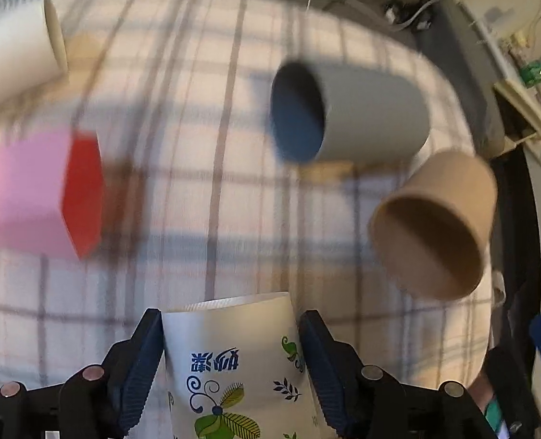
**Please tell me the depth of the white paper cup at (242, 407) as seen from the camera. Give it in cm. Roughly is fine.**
8 cm

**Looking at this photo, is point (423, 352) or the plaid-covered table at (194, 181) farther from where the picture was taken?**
point (423, 352)

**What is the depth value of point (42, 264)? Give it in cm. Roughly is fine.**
14 cm

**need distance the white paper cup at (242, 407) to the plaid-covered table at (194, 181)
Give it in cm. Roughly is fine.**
14 cm

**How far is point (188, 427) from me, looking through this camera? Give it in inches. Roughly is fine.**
3 in

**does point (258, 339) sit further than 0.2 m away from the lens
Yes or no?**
no

